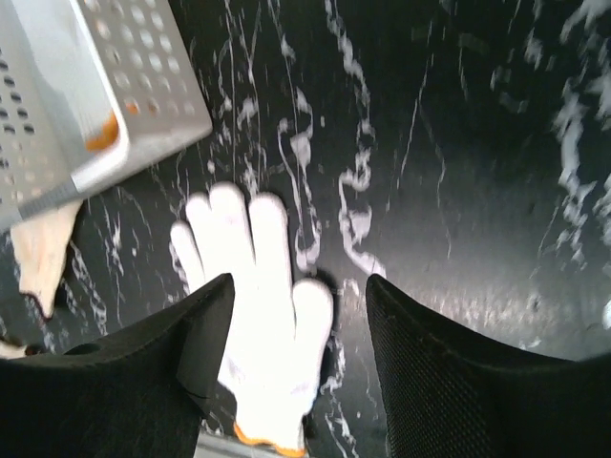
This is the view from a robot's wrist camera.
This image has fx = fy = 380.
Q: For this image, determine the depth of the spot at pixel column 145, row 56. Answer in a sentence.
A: The distance from the camera to the spot at pixel column 145, row 56 is 8.8 in.
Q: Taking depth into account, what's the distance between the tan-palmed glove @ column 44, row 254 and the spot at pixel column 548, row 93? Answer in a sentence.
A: In the real scene, the tan-palmed glove @ column 44, row 254 and the spot at pixel column 548, row 93 are separated by 19.4 in, point to point.
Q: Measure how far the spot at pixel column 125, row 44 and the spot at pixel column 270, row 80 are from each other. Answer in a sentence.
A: The actual distance between the spot at pixel column 125, row 44 and the spot at pixel column 270, row 80 is close to 3.4 in.
